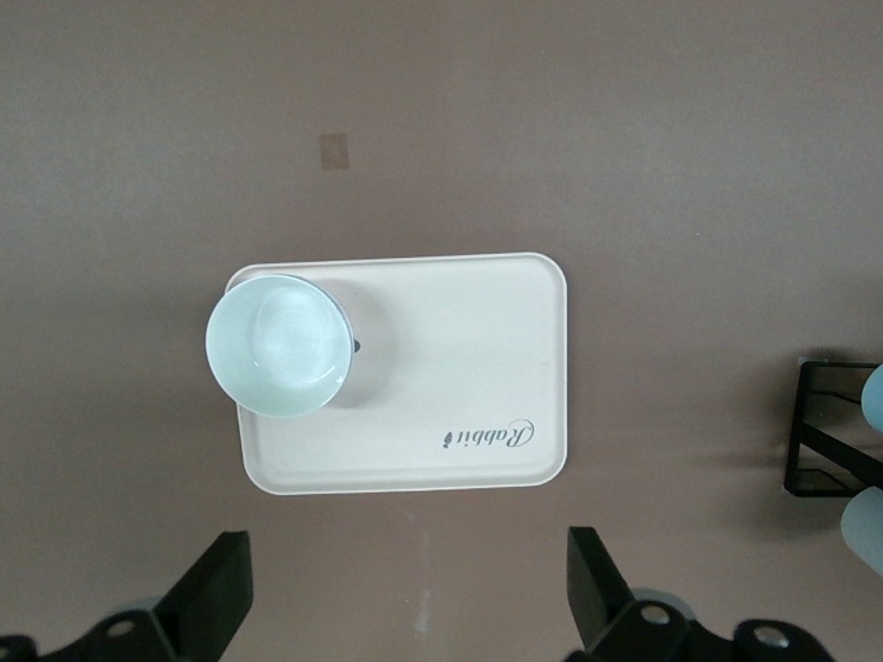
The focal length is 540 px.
(1) In gripper-forward terms, how far away is the light blue cup near (278, 334) from the tips? Answer in a sentence.
Solution: For the fingertips to be even with the light blue cup near (278, 334), the arm must advance 12.5 in.
(2) In the wrist camera's image, what's the vertical gap between the light blue cup near (278, 334) and the gripper's pointing direction? Answer in a sentence.
Solution: The tool-frame vertical offset from the gripper line to the light blue cup near (278, 334) comes out to 1.4 in up.
(3) Could you work out how far sideways the hand needs to shift to line up with the light blue cup near (278, 334)? Answer in a sentence.
Solution: Centering the tool tip on the light blue cup near (278, 334) calls for a sideways translation of 5.5 in left.
